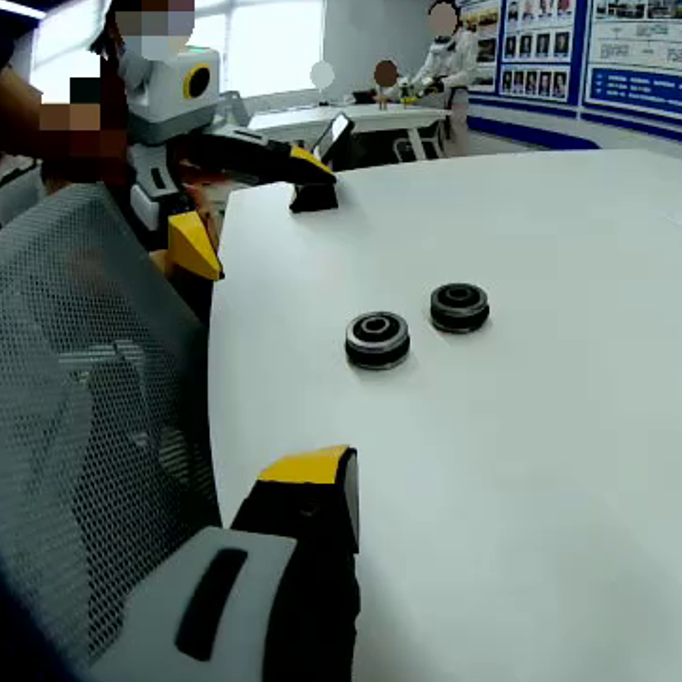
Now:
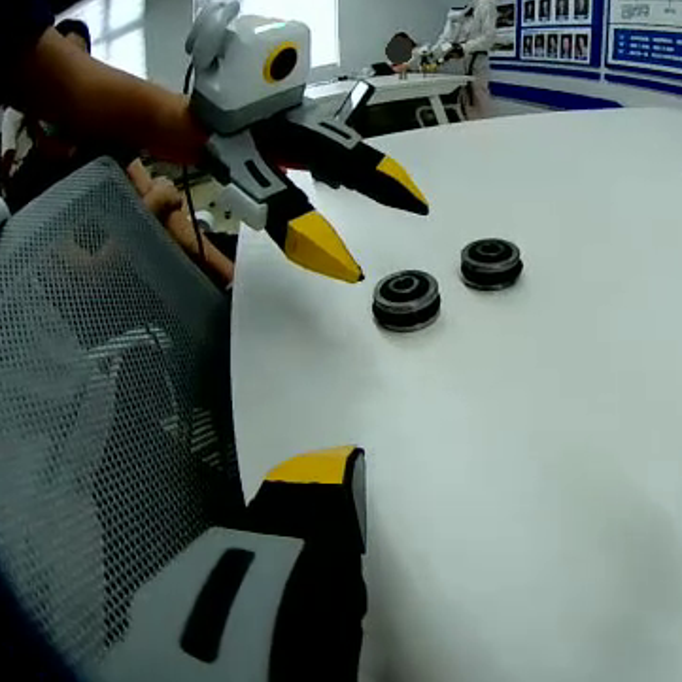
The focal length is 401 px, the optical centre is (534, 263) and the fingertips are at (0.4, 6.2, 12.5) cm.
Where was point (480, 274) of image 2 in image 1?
[449, 318]
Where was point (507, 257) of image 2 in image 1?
[474, 302]
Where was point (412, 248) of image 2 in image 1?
[382, 287]
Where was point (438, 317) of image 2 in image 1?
[407, 358]
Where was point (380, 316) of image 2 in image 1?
[352, 354]
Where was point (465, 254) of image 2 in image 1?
[434, 297]
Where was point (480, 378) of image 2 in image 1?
[448, 418]
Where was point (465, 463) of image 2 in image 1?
[433, 497]
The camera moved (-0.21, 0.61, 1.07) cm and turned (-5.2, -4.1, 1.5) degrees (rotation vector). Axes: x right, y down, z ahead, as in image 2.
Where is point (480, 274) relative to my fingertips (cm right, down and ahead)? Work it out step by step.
Match in image 1: (449, 318)
Lens distortion: small
With the camera's turn undone = (449, 318) rotated by (5.2, 4.1, -1.5) degrees = (480, 283)
Disparity in y = 283 − 274 = 9 px, too small to triangulate
Depth ≈ 26.5 cm
Right of the camera = (x − centre x) × depth / focal length = (480 − 534) × 26.5 / 401 = -3.6 cm
Down from the camera = (y − centre y) × depth / focal length = (274 − 263) × 26.5 / 401 = 0.7 cm
From the fingertips = (right, down, depth) − fingertips = (-3.6, 0.7, 26.5) − (0.4, 6.2, 12.5) = (-4.0, -5.5, 14.0) cm
Is that point where the fingertips would close? no
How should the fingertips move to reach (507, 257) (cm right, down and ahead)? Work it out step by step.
Match in image 1: (474, 302)
Lens distortion: small
With the camera's turn undone = (474, 302) rotated by (5.2, 4.1, -1.5) degrees = (504, 266)
Disparity in y = 266 − 257 = 9 px, too small to triangulate
Depth ≈ 27.6 cm
Right of the camera = (x − centre x) × depth / focal length = (507 − 534) × 27.6 / 401 = -1.9 cm
Down from the camera = (y − centre y) × depth / focal length = (257 − 263) × 27.6 / 401 = -0.4 cm
From the fingertips = (right, down, depth) − fingertips = (-1.9, -0.4, 27.6) − (0.4, 6.2, 12.5) = (-2.3, -6.6, 15.1) cm
Is that point where the fingertips would close? no
